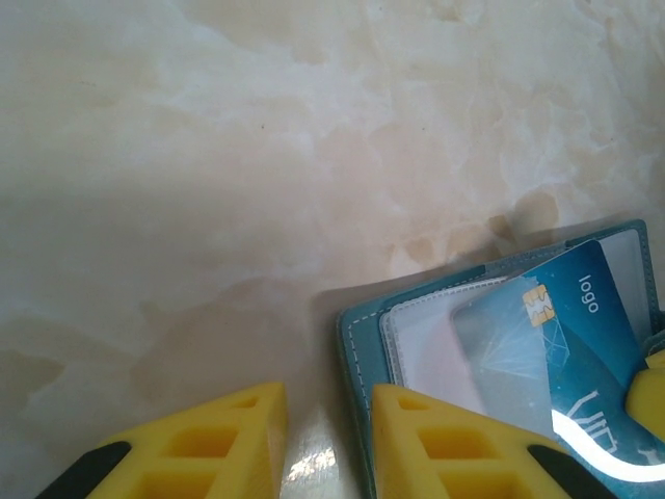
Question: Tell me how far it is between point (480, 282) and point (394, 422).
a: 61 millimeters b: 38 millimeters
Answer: a: 61 millimeters

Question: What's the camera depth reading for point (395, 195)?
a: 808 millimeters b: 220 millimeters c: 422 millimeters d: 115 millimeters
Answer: d: 115 millimeters

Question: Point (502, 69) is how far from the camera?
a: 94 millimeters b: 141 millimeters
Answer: b: 141 millimeters

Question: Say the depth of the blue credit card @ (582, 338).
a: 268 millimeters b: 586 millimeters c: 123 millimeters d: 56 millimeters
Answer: c: 123 millimeters

